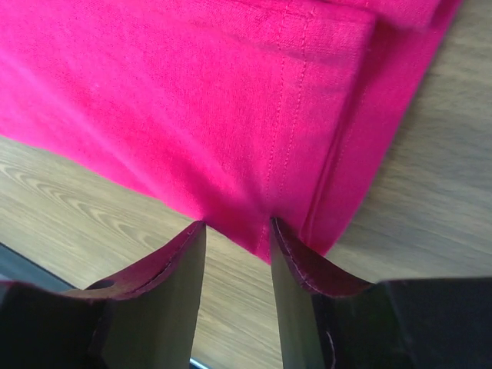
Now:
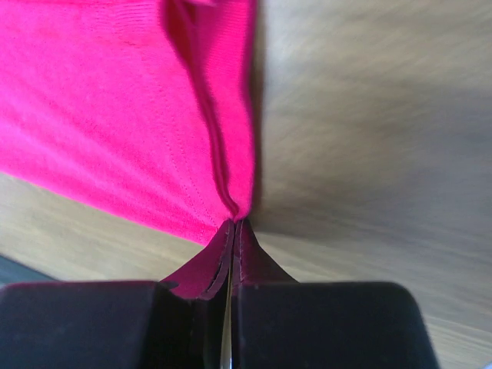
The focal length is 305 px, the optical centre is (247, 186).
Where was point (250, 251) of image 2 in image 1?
on the gripper
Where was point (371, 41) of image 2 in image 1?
[443, 206]
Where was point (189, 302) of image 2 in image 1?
on the gripper
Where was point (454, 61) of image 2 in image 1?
out of view
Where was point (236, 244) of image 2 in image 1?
on the gripper
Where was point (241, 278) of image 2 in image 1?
on the gripper
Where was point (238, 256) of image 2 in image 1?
on the gripper
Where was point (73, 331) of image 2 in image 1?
on the gripper
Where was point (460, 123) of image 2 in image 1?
out of view
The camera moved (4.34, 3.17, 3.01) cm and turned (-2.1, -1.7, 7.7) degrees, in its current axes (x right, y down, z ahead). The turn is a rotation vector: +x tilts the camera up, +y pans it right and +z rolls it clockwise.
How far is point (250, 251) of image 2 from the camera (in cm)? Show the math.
Match in image 1: it moves with the camera, so can't triangulate
Depth ≈ 10.0 cm
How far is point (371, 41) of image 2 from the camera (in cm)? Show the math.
Match in image 1: (443, 206)
Lens distortion: small
Without the rotation = (443, 206) rotated by (2.1, 1.7, -7.7) degrees = (456, 168)
Shift in y = 168 - 41 = 127 px
Pixels from centre = 168 - 186 = -18 px
Depth = (focal length * move down - pixels from centre * move ahead) / shift = (305 * 3.17 - (-18) * 3.01) / 127 = (966.85 - (-54.18)) / 127 = 1021.03 / 127 = 8.0 cm
